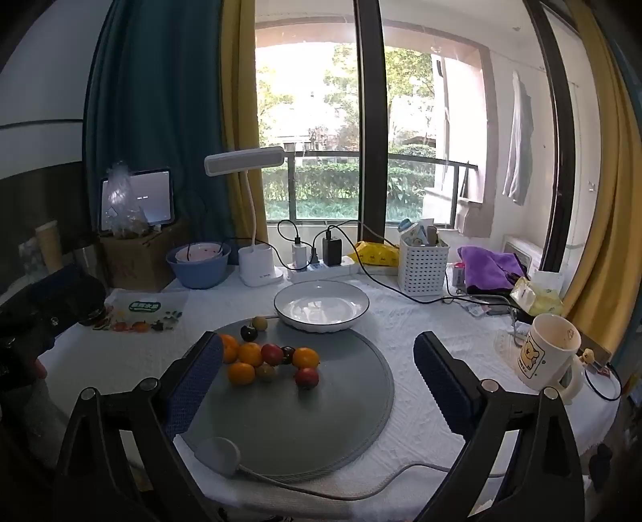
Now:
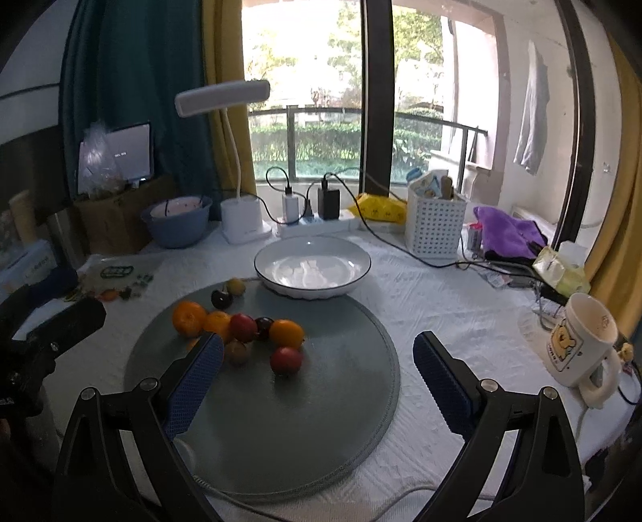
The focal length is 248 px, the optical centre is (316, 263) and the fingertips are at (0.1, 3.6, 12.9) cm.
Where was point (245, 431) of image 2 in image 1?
[277, 429]
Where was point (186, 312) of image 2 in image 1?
[223, 343]
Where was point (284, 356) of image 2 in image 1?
[306, 374]
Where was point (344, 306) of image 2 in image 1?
[348, 337]
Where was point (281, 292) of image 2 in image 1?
[297, 327]
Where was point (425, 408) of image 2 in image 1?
[414, 408]
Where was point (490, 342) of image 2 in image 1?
[468, 360]
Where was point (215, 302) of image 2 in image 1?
[244, 336]
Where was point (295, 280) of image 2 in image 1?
[308, 317]
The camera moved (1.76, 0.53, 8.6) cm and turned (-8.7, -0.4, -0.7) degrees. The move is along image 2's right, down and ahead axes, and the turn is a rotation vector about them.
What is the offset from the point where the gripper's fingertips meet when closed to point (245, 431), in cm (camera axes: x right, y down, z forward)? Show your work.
Same point in image 1: (277, 429)
Lens distortion: large, but it has little effect on this depth
Corrected for the turn = (277, 429) rotated by (8.7, 0.4, 0.7) degrees = (280, 379)
Parallax in y = 379 - 431 = -52 px
Pixels from centre = 379 - 263 = 116 px
Depth = (focal length * move down - pixels from centre * move ahead) / parallax = (248 * 0.53 - 116 * 8.6) / (-52) = (131.44 - 997.6) / (-52) = -866.16 / (-52) = 16.7 cm
Right of the camera ~ -6.0 cm
Down from the camera ~ 14.2 cm
From the fingertips = (right, down, depth) - fingertips = (-6.0, 14.2, 16.7) - (0.1, 3.6, 12.9) = (-6.1, 10.6, 3.8) cm
Is that point where the fingertips would close? no
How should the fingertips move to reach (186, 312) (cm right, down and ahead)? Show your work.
Same point in image 1: (223, 343)
Lens distortion: too large to triangulate
Estimated depth ~ 25.3 cm
Right of the camera ~ -15.0 cm
Down from the camera ~ 5.7 cm
From the fingertips = (right, down, depth) - fingertips = (-15.0, 5.7, 25.3) - (0.1, 3.6, 12.9) = (-15.1, 2.1, 12.4) cm
Is that point where the fingertips would close? no
